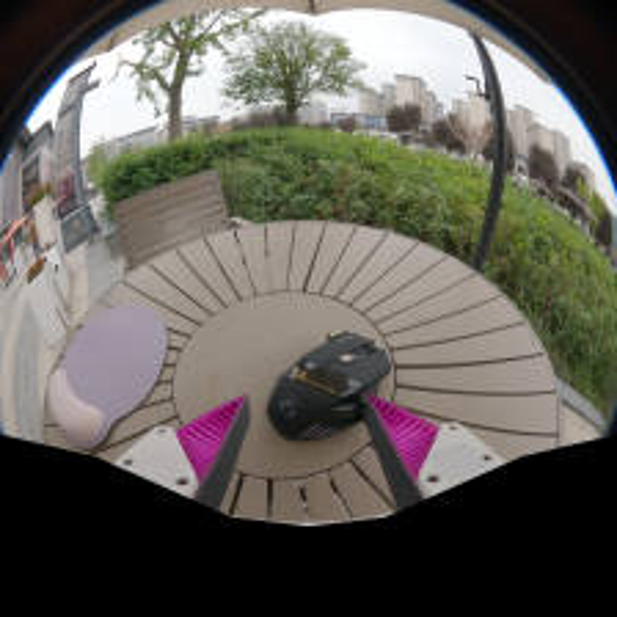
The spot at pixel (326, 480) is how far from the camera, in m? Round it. around 0.16 meters
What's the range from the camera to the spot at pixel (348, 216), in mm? around 1801 millimeters
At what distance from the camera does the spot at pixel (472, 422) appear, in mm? around 183 millimeters
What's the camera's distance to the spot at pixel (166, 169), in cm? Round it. around 239 centimeters
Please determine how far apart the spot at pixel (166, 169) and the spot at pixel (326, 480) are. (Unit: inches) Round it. around 140 inches
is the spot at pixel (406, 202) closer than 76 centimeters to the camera no
